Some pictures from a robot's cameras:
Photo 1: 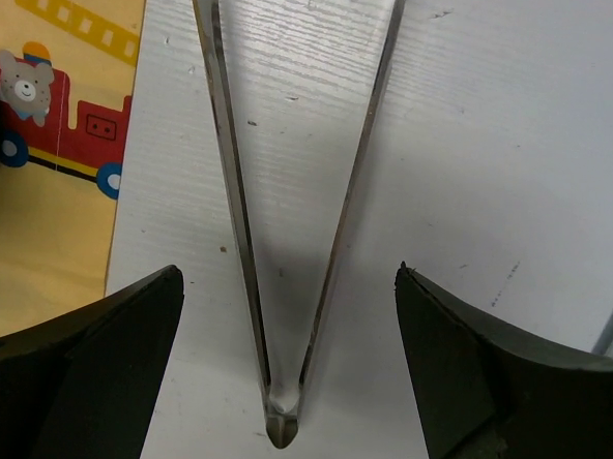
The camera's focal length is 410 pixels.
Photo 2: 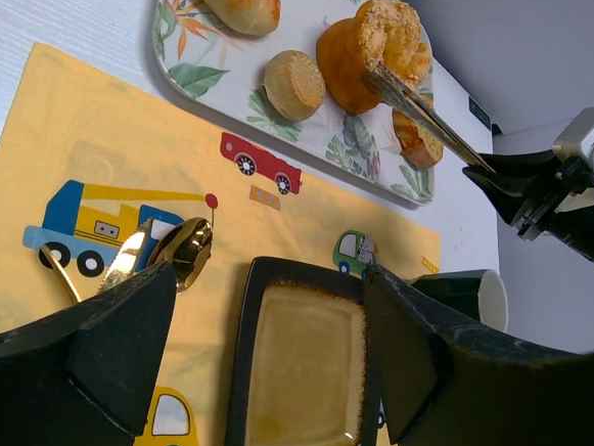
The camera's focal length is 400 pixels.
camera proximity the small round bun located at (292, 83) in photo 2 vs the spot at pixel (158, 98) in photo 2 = The spot at pixel (158, 98) in photo 2
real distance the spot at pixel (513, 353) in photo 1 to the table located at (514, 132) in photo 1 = 0.136m
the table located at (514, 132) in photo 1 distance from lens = 0.179m
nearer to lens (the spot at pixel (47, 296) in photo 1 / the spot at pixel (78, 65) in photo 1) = The spot at pixel (78, 65) in photo 1
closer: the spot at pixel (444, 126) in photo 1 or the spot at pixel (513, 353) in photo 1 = The spot at pixel (513, 353) in photo 1
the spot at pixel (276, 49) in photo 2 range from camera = 0.421m
